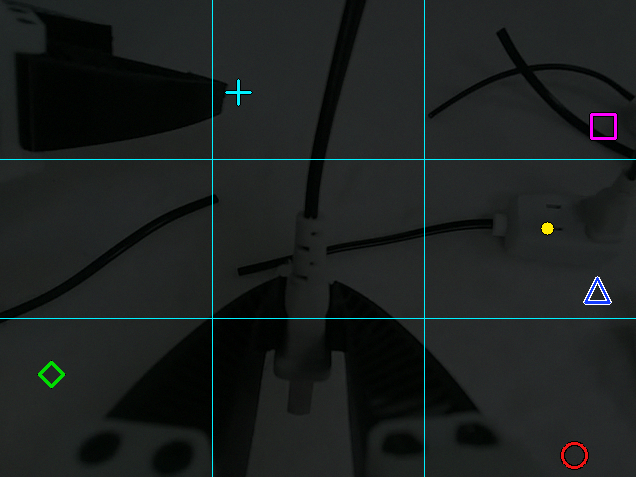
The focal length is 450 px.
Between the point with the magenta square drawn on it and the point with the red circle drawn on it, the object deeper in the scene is the point with the magenta square drawn on it.
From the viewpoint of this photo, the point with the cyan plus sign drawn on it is 302 mm away.
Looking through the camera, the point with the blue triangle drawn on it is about 221 mm away.
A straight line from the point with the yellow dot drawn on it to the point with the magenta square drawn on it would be 97 mm long.
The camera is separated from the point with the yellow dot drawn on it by 225 mm.
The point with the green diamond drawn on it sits 214 mm from the camera.
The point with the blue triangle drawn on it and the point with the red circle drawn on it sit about 79 mm from each other.
